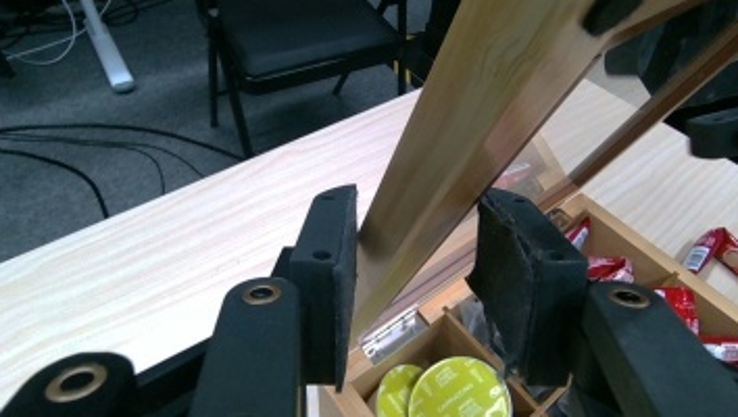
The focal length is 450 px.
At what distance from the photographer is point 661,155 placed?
472 millimetres

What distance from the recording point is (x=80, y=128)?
1.392 meters

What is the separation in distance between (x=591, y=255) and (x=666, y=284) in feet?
0.168

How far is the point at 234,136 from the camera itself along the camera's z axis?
4.620ft

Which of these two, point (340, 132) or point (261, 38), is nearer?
point (340, 132)

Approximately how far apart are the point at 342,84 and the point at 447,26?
417 millimetres

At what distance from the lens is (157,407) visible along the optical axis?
2.54 inches

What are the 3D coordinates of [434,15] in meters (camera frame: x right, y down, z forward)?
(0.230, -0.674, 1.557)

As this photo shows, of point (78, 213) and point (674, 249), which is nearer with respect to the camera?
point (674, 249)

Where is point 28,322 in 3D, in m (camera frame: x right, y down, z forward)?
(-0.237, 0.079, 0.318)

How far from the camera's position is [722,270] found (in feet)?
1.243

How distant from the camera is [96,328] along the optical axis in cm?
31.7

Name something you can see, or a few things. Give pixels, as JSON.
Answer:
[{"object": "lid", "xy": [482, 109]}]

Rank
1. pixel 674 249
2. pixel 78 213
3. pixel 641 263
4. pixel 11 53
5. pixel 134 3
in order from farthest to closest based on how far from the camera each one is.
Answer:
pixel 134 3, pixel 11 53, pixel 78 213, pixel 674 249, pixel 641 263

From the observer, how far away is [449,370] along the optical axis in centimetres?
24.4

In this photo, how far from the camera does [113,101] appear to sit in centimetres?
148.6

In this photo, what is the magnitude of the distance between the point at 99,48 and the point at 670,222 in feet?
6.020

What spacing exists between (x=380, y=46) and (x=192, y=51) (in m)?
1.000
